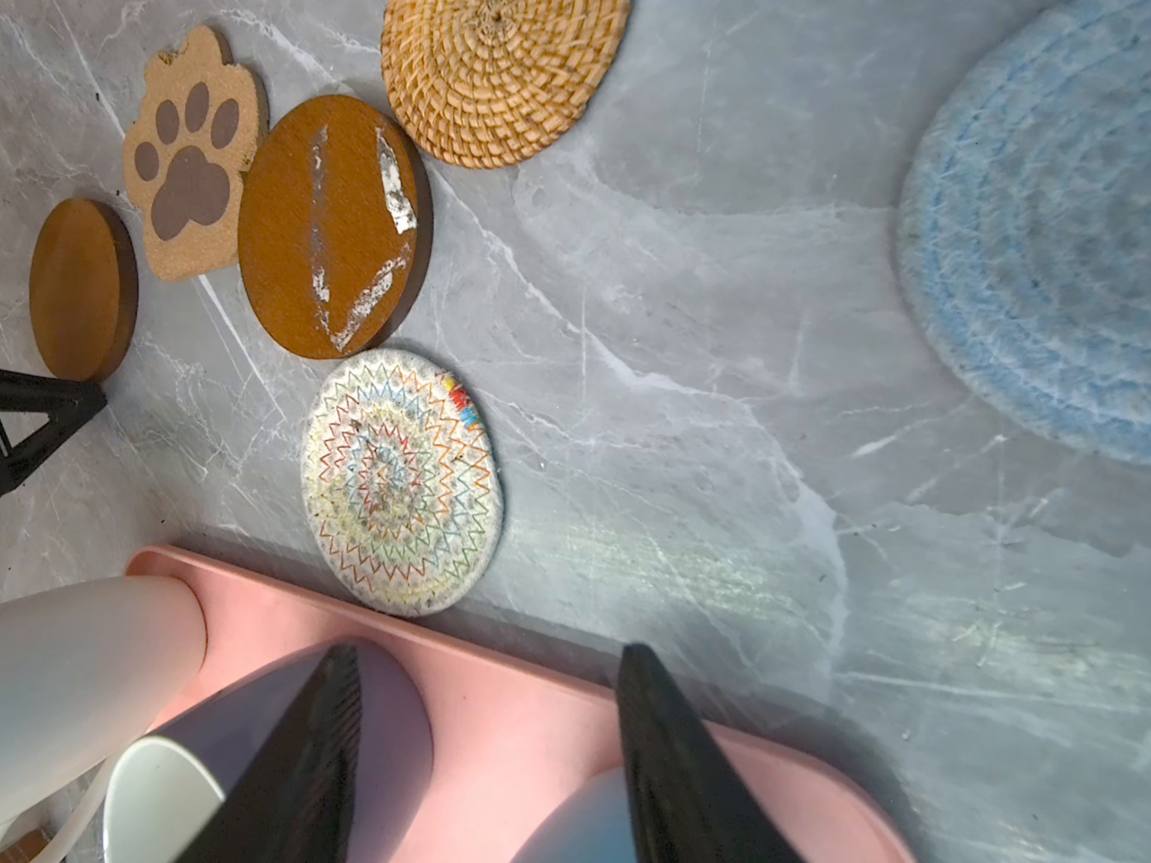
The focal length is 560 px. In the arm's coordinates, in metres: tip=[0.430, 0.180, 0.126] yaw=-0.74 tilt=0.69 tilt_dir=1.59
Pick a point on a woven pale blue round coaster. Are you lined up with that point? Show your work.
Woven pale blue round coaster: pixel (1103, 221)
Spot straight below the gripper: (650, 515)
Error right in the picture ≈ 0.111 m
Error up in the picture ≈ 0.081 m
Picture right, in the arm's axes = (cos(yaw), sin(yaw)) = (cos(-0.74), sin(-0.74)) = (0.738, -0.674)
Picture up, in the arm's axes = (-sin(yaw), cos(yaw)) = (0.674, 0.738)
Move = error right * picture right + error up * picture up = 0.111 * (0.738, -0.674) + 0.081 * (0.674, 0.738) = (0.137, -0.015) m
New position = tip + move = (0.430, 0.180) + (0.137, -0.015) = (0.567, 0.165) m
Distance to move = sqrt(0.137^2 + (-0.015)^2) = 0.138 m
Lined up (within 0.02 m)? 0.138 >= 0.02, so no
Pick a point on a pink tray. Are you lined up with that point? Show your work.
Pink tray: pixel (525, 724)
Spot straight below the gripper: (650, 515)
Error right in the picture ≈ -0.048 m
Error up in the picture ≈ -0.080 m
Picture right, in the arm's axes = (cos(yaw), sin(yaw)) = (cos(-0.74), sin(-0.74)) = (0.738, -0.674)
Picture up, in the arm's axes = (-sin(yaw), cos(yaw)) = (0.674, 0.738)
Move = error right * picture right + error up * picture up = -0.048 * (0.738, -0.674) + (-0.080) * (0.674, 0.738) = (-0.089, -0.027) m
New position = tip + move = (0.430, 0.180) + (-0.089, -0.027) = (0.341, 0.153) m
Distance to move = sqrt((-0.089)^2 + (-0.027)^2) = 0.093 m
Lined up (within 0.02 m)? 0.093 >= 0.02, so no
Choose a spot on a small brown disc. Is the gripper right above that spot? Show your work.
Small brown disc: pixel (84, 259)
Spot straight below the gripper: (650, 515)
Error right in the picture ≈ -0.341 m
Error up in the picture ≈ 0.108 m
Picture right, in the arm's axes = (cos(yaw), sin(yaw)) = (cos(-0.74), sin(-0.74)) = (0.738, -0.674)
Picture up, in the arm's axes = (-sin(yaw), cos(yaw)) = (0.674, 0.738)
Move = error right * picture right + error up * picture up = -0.341 * (0.738, -0.674) + 0.108 * (0.674, 0.738) = (-0.179, 0.310) m
New position = tip + move = (0.430, 0.180) + (-0.179, 0.310) = (0.251, 0.490) m
Distance to move = sqrt((-0.179)^2 + 0.310^2) = 0.358 m
Lined up (within 0.02 m)? 0.358 >= 0.02, so no
